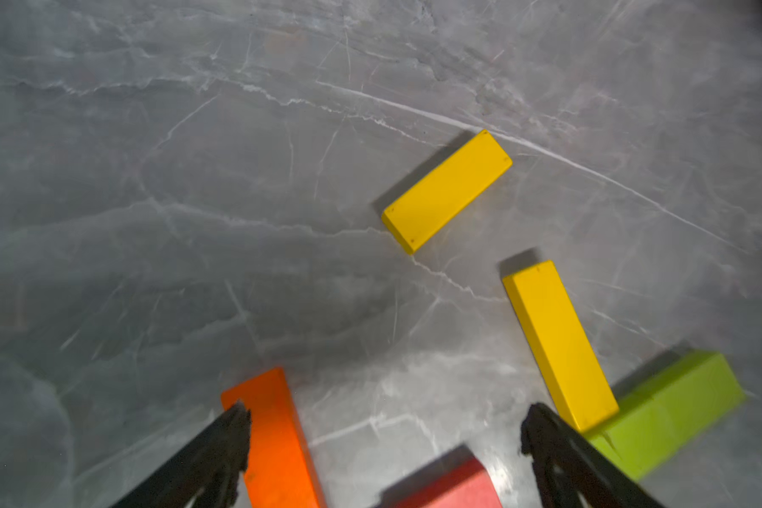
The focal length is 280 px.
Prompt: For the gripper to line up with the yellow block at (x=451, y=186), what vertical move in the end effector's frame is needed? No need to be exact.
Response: Target offset 4 centimeters up.

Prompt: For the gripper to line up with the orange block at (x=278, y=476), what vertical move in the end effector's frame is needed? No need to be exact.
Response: Target offset 6 centimeters down.

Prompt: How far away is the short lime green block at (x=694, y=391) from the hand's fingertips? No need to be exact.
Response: 20 centimeters.

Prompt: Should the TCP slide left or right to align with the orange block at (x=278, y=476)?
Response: Going by the photo, left.

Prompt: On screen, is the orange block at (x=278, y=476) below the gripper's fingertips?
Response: Yes.

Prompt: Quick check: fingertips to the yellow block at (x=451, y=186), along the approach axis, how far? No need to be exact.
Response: Roughly 12 centimeters ahead of the tips.

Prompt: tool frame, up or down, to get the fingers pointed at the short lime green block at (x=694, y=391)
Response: It's down.

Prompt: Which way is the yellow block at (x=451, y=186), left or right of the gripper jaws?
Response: Right for the yellow block at (x=451, y=186).

